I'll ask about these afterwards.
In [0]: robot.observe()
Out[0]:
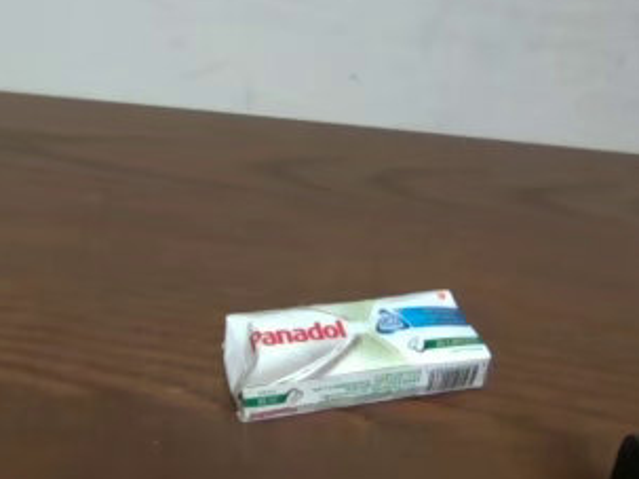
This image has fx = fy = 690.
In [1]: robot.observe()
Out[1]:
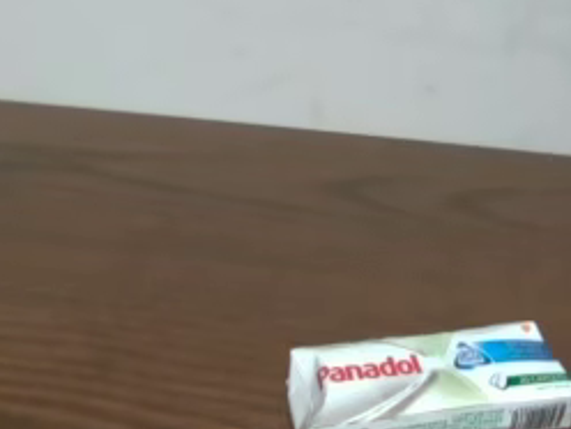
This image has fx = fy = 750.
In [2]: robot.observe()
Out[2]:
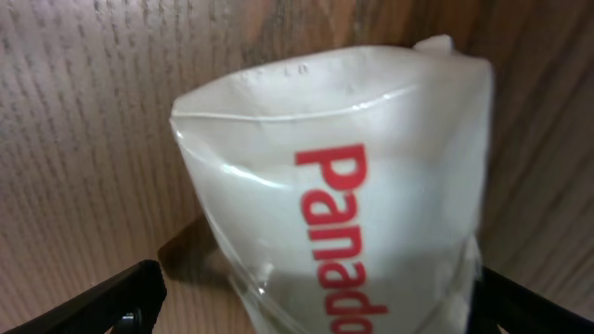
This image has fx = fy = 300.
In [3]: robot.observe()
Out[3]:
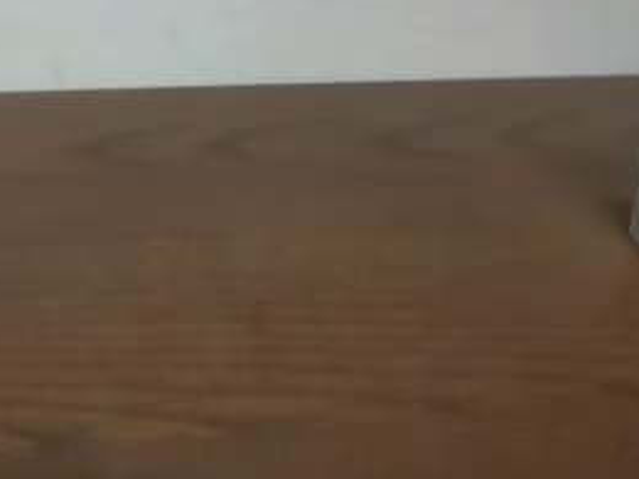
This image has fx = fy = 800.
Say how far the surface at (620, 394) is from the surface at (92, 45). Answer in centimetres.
42.0 centimeters

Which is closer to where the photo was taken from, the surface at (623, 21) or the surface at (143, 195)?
the surface at (143, 195)

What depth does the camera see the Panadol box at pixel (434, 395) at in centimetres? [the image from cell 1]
30.8 centimeters

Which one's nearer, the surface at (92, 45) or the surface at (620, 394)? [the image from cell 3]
the surface at (620, 394)

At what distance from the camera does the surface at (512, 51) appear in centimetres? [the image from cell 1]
55.9 centimeters

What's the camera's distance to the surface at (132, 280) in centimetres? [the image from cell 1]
42.4 centimeters

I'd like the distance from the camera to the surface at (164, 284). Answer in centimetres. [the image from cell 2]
9.9 centimeters

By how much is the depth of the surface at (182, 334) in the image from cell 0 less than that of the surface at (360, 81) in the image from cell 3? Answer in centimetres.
26.6 centimeters

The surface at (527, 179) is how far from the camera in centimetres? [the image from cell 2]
8.1 centimeters

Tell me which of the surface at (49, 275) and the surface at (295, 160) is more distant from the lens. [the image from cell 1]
the surface at (295, 160)

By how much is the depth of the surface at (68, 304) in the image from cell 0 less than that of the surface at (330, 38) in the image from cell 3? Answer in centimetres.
22.9 centimeters

